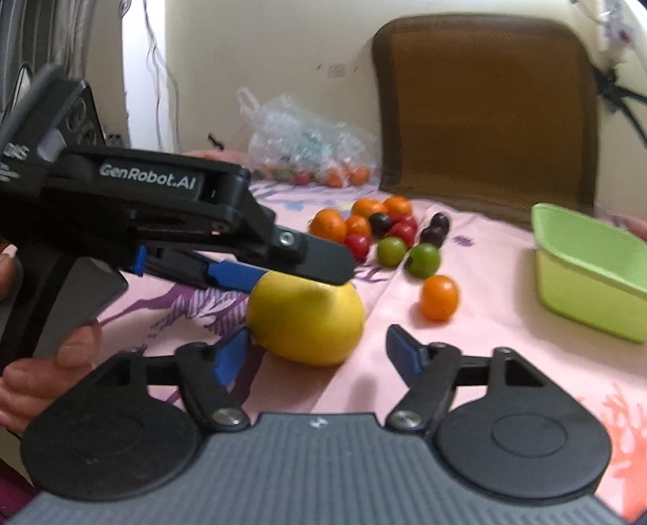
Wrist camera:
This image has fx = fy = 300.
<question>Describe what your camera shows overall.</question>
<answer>Your dark gripper jaws are at the bottom of the view, facing a table with a pink patterned cloth. A second, hand-held gripper reaches in from the left beside a yellow fruit, with a pile of small colourful fruits behind it. A green container sits on the right, and a clear plastic bag and a brown chair are in the background.</answer>
<question>Is the spot at (198, 481) more distant from the camera than 2 centimeters? Write 1 for yes and 0 for no.</question>
<answer>1</answer>
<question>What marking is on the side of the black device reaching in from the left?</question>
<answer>The text "GenRobot.AI"</answer>
<question>Say the depth of the spot at (454, 189).</question>
<answer>about 43.6 centimeters</answer>
<question>For the large yellow lemon located at (305, 320) and the spot at (388, 34), whose distance to the camera is larger?</question>
<answer>the spot at (388, 34)</answer>
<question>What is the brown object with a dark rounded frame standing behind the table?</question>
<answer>It is the backrest of a chair.</answer>
<question>between the spot at (322, 396) and the spot at (221, 427) which is further from camera</question>
<answer>the spot at (322, 396)</answer>
